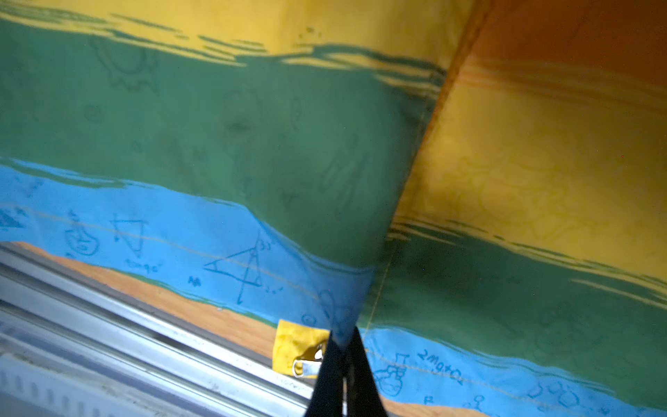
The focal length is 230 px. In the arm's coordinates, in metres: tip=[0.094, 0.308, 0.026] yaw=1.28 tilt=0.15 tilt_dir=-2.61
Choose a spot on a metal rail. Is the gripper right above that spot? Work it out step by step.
Metal rail: pixel (108, 343)
Where the gripper would land: (339, 319)
Error right in the picture ≈ -0.142 m
Error up in the picture ≈ -0.044 m
Picture right, in the arm's axes = (cos(yaw), sin(yaw)) = (cos(1.28), sin(1.28)) = (0.287, 0.958)
Picture up, in the arm's axes = (-sin(yaw), cos(yaw)) = (-0.958, 0.287)
Move = error right × picture right + error up × picture up = -0.142 × (0.287, 0.958) + (-0.044) × (-0.958, 0.287) = (0.001, -0.149) m
Target = tip + move = (0.094, 0.308) + (0.001, -0.149) = (0.095, 0.159) m
Length of the move = √(0.001² + (-0.149)²) = 0.149 m
Lined up (within 0.02 m)? 0.149 ≥ 0.02, so no
